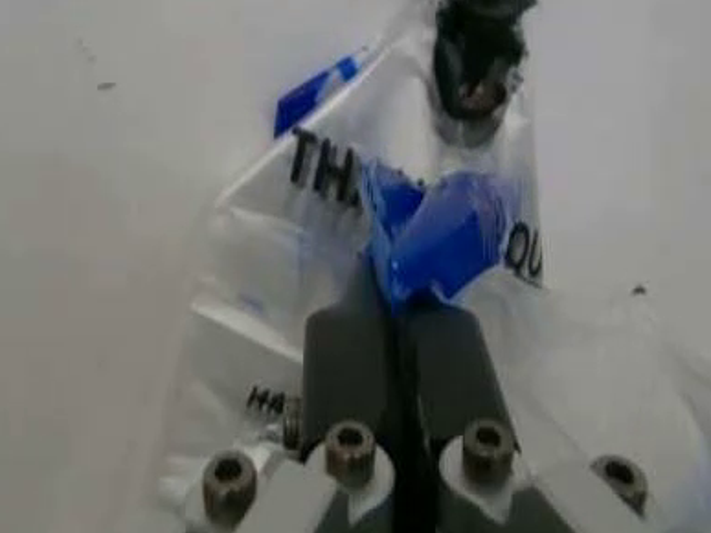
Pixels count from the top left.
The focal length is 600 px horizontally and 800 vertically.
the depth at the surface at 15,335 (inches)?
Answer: 15.9 inches
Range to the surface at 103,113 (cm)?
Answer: 38.7 centimeters
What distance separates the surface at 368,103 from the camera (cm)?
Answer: 42.4 centimeters
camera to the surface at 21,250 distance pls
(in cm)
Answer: 39.0 centimeters
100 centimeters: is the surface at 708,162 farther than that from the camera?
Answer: Nope
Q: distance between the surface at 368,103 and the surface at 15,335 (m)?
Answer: 0.276 meters
